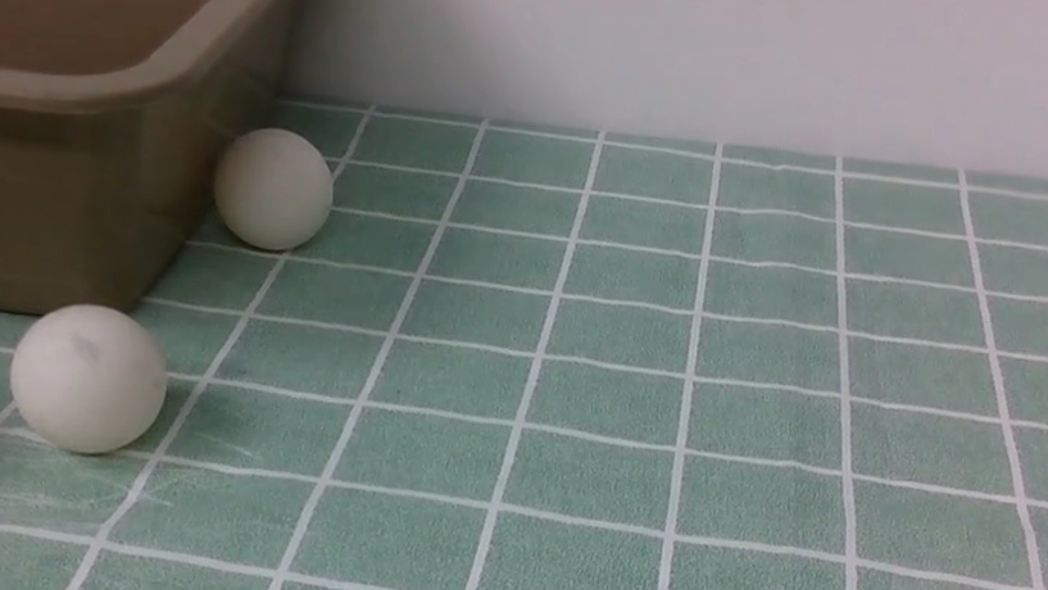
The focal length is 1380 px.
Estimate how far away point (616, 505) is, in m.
0.367
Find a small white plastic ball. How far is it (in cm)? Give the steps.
Location: (90, 367)
Opposite edges: (23, 335), (151, 421)
Size in pixels = √((151 - 23)² + (421 - 335)²) = 154 px
True size ≈ 3.9 cm
Distance from the camera = focal length · true size / size in pixels = 1380 · 3.9 / 154 = 34.9 cm
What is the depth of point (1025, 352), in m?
0.439
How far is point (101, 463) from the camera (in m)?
0.371
